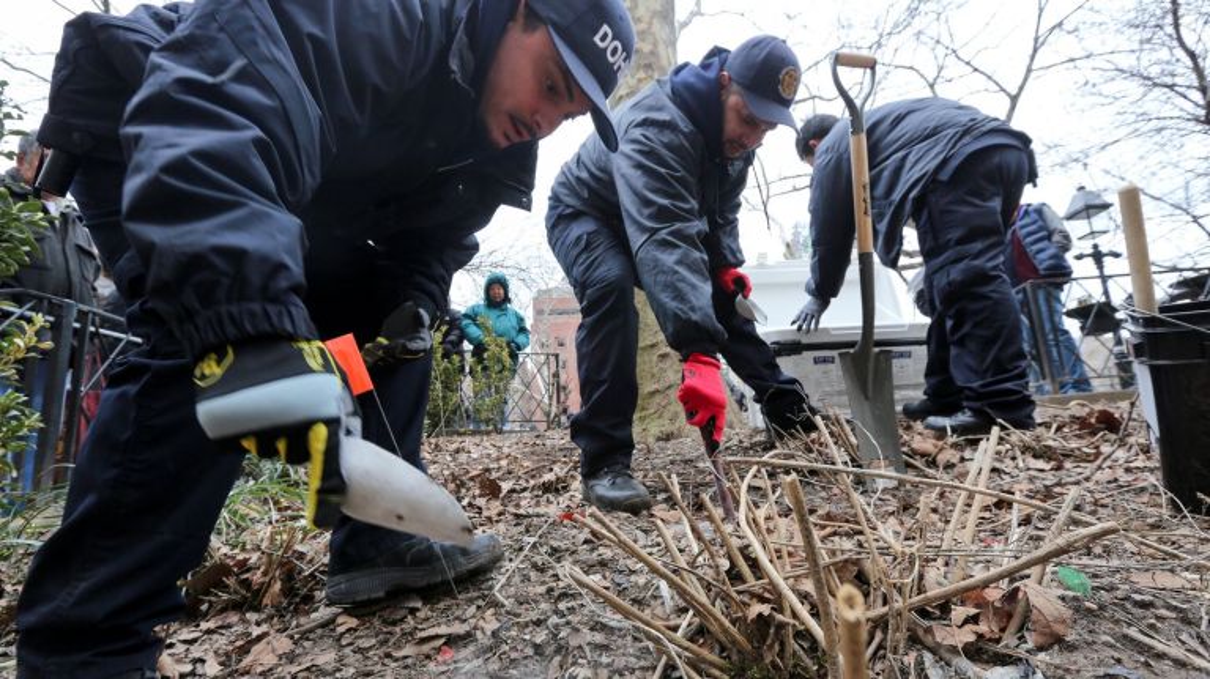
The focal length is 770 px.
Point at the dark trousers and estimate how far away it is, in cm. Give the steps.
Pixel: (976, 289)
Opposite edges: (972, 156), (979, 408)
Span in pixels = sqrt((979 - 972)^2 + (408 - 156)^2) = 252 px
Physical span ≈ 73.7 cm
Distance from the camera = focal length * physical span / span in pixels = 770 * 73.7 / 252 = 225.2 cm
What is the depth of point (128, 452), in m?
1.009
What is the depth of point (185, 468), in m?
1.040
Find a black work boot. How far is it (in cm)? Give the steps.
Pixel: (410, 569)
Opposite edges: (325, 589), (503, 547)
Span in pixels = sqrt((503 - 325)^2 + (589 - 547)^2) = 183 px
Physical span ≈ 32.4 cm
Distance from the camera = focal length * physical span / span in pixels = 770 * 32.4 / 183 = 136.3 cm
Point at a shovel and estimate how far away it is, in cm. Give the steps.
Pixel: (864, 355)
Opposite edges: (848, 52), (876, 465)
Span in pixels = sqrt((876 - 848)^2 + (465 - 52)^2) = 414 px
Physical span ≈ 105.2 cm
Distance from the camera = focal length * physical span / span in pixels = 770 * 105.2 / 414 = 195.7 cm
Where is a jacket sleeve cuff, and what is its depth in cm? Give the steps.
Pixel: (241, 325)
Opposite edges: (174, 333), (309, 319)
Span in pixels = sqrt((309 - 174)^2 + (333 - 319)^2) = 136 px
Physical span ≈ 14.4 cm
Distance from the camera = focal length * physical span / span in pixels = 770 * 14.4 / 136 = 81.5 cm
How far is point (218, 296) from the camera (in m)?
0.816
